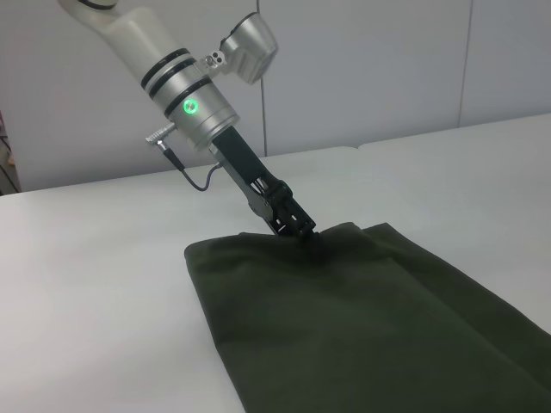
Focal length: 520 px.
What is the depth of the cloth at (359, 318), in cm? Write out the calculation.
Actual span: about 27.9 cm
Endpoints: (207, 318), (526, 318)
Span in pixels = 526 - 207 = 319 px
Depth = focal length * actual span / span in pixels = 520 * 27.9 / 319 = 45.5 cm
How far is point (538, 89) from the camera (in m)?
1.02
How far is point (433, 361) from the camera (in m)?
0.41
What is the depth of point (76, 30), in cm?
74.7
